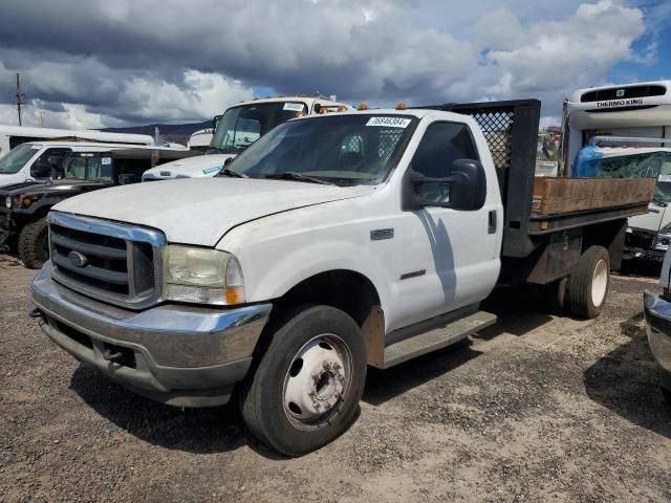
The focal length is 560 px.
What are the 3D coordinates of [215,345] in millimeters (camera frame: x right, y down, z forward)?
(-567, 444, 2664)

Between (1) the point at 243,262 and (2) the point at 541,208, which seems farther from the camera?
(2) the point at 541,208

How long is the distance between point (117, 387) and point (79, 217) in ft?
4.72

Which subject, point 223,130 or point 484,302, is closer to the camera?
point 484,302

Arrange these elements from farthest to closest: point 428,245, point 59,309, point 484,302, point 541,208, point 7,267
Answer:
point 7,267
point 484,302
point 541,208
point 428,245
point 59,309

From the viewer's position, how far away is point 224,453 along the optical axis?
3.26m

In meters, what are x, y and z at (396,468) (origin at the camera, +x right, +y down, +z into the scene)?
(0.34, 1.21, 3.13)

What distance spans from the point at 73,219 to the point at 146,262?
74 centimetres

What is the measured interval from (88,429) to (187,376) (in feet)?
3.95

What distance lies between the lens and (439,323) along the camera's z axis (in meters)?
4.32

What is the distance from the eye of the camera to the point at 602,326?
6.09 meters

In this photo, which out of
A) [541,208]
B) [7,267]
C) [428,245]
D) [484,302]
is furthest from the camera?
[7,267]

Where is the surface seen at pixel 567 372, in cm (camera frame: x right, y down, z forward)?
(194, 101, 470)

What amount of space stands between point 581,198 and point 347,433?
134 inches

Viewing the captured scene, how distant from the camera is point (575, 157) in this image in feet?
34.8

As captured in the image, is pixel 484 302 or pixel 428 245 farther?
pixel 484 302

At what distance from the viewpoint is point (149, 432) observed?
3467 mm

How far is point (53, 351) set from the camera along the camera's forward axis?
15.6 ft

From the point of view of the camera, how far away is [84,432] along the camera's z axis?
11.2 ft

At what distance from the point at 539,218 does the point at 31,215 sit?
7641 millimetres

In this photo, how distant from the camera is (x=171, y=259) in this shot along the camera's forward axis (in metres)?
2.75

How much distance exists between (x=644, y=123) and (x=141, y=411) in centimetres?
949

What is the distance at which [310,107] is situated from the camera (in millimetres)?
8539
